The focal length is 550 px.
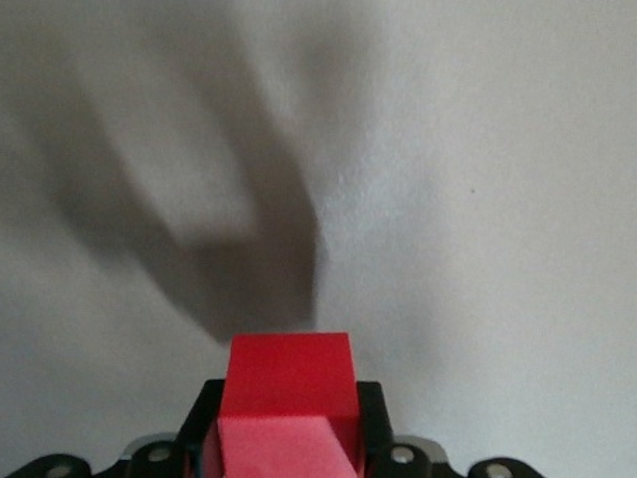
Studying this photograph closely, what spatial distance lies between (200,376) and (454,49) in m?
0.140

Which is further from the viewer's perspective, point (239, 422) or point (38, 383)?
point (38, 383)

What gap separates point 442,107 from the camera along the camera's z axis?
0.153m

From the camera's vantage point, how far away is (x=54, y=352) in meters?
0.182

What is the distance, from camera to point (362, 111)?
0.150m

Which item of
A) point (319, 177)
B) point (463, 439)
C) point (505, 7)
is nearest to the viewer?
point (505, 7)

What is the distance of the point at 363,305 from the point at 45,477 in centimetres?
11.3

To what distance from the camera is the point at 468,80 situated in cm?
15.0

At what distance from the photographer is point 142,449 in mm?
120

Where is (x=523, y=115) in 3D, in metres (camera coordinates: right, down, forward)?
(0.061, -0.036, 0.159)

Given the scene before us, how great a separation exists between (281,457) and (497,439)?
0.155m

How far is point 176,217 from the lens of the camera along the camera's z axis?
0.161 meters

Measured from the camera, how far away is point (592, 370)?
237 millimetres

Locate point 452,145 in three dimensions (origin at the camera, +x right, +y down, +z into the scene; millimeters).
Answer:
(40, -28, 161)

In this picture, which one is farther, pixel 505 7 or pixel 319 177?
pixel 319 177

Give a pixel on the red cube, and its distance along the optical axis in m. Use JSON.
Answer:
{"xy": [287, 421], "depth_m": 0.136}

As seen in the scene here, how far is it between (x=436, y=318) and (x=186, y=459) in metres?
0.112

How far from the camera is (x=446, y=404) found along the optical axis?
0.772ft
